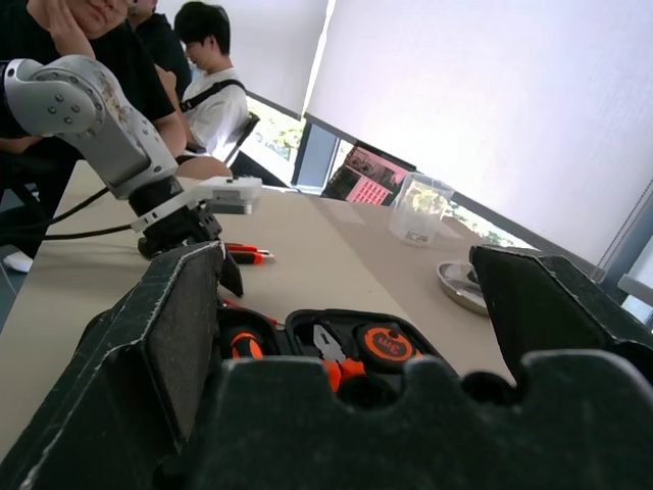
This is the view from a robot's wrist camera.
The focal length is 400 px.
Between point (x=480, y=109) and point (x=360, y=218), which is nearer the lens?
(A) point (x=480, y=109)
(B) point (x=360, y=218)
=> B
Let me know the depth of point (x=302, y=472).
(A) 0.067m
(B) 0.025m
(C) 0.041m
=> C
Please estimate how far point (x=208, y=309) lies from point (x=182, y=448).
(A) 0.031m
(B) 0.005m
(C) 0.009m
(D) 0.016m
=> A
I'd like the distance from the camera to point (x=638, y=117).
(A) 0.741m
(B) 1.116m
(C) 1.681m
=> A
